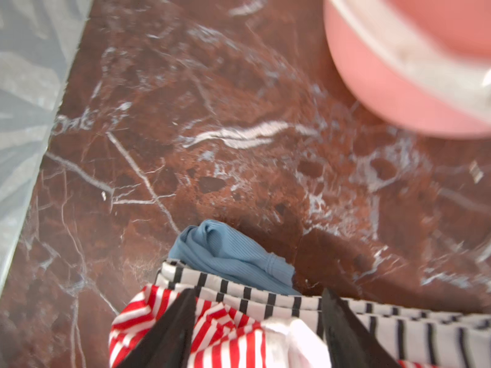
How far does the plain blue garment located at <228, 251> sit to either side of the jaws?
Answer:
Probably 23 mm left.
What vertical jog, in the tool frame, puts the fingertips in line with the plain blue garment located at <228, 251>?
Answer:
Shift 31 mm down.
